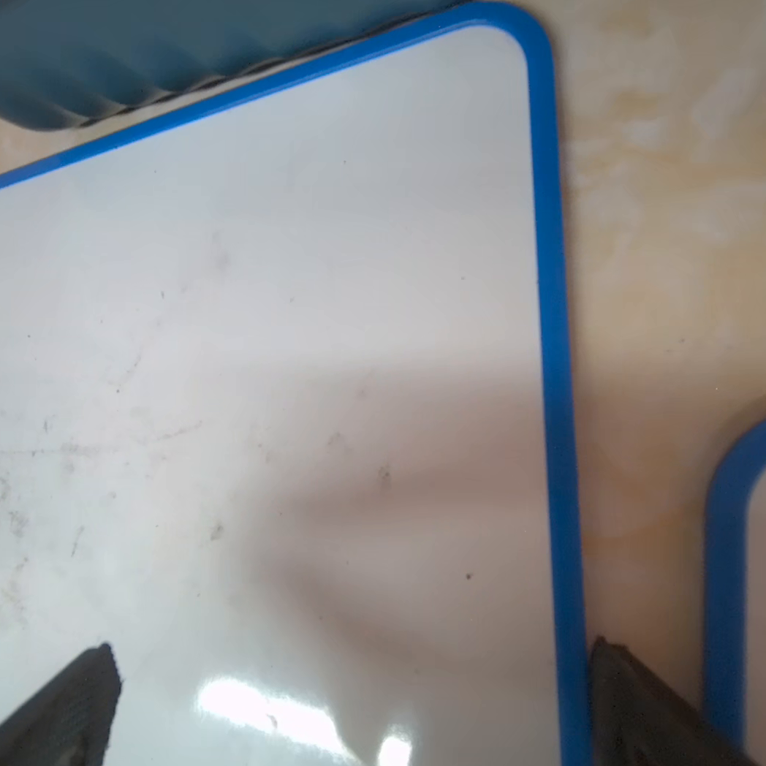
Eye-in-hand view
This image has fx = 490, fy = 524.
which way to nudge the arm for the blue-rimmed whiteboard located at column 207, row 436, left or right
Left.
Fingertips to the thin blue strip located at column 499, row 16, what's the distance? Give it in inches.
5.8 inches.
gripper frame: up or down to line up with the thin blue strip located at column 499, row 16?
Up.
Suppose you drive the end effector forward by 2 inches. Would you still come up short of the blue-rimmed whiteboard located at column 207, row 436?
Yes.
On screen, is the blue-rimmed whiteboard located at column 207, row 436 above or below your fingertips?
Above.
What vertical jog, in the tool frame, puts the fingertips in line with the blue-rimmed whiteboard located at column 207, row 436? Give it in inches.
Up 0.5 inches.
